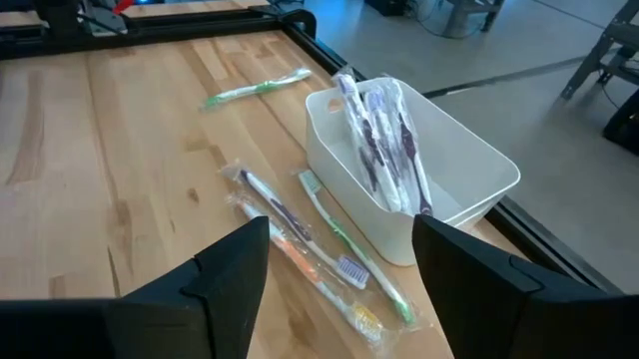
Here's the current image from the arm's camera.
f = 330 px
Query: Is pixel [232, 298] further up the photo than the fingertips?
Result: No.
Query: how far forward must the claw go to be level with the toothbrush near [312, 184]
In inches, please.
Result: Around 9.3 inches to go.
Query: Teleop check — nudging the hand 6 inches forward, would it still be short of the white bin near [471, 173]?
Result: yes
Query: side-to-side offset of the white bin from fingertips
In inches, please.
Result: I'd say 5.9 inches to the right.
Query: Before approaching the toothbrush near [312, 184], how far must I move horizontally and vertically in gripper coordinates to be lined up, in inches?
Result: The sideways and vertical offset from the gripper's axis to the toothbrush near [312, 184] is 0.7 inches to the left and 3.1 inches down.
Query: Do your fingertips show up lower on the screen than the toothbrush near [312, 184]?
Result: Yes.
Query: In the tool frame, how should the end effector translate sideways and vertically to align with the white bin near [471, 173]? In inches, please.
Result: The alignment correction needed for the white bin near [471, 173] in the tool frame is 5.9 inches to the right and 2.3 inches down.
